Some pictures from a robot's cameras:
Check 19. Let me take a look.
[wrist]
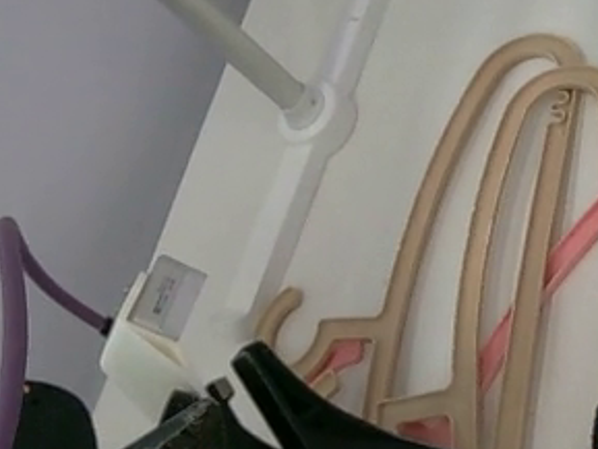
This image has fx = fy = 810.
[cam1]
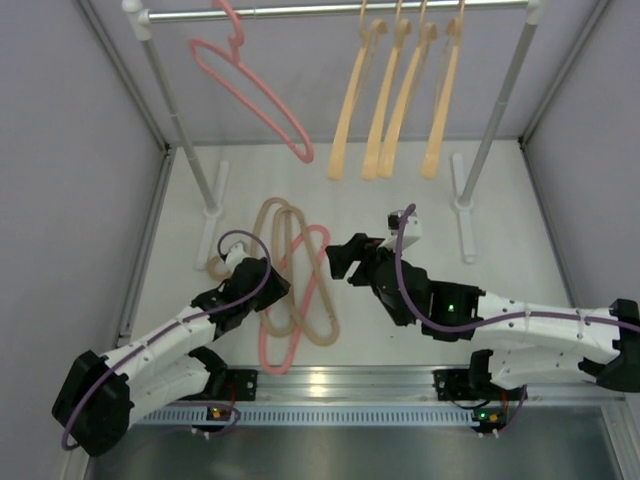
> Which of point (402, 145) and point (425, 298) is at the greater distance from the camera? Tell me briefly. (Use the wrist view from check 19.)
Looks like point (402, 145).
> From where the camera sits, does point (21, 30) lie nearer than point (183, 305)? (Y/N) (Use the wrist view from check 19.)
N.
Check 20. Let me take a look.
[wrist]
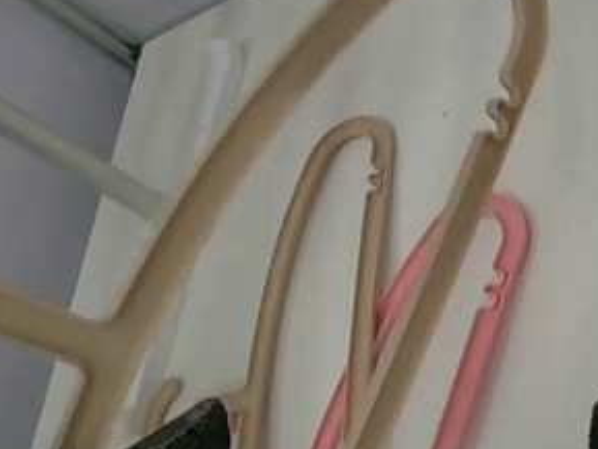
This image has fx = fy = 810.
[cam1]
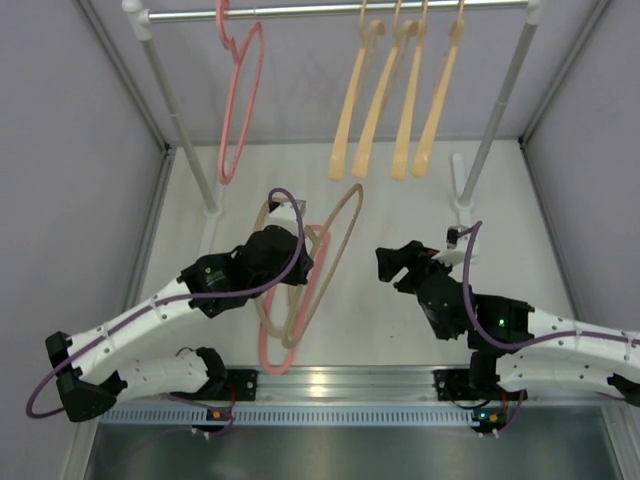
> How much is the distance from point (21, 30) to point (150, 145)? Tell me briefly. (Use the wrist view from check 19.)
Roughly 15.0 cm.
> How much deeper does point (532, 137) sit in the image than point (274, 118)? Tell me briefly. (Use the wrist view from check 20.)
Just about 21.7 cm.
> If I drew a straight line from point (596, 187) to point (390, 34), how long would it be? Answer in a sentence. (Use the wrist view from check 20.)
I get 25.9 cm.
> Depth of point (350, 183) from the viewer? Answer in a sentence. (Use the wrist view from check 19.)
It's about 61.2 cm away.
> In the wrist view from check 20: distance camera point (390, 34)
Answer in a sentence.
I'd say 65.5 cm.
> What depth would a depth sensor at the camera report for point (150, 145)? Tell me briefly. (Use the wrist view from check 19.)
Looks like 83.2 cm.
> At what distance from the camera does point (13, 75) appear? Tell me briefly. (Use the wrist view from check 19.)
Depth: 74.4 cm.
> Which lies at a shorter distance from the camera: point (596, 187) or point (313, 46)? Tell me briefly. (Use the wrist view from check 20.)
Point (313, 46), it seems.
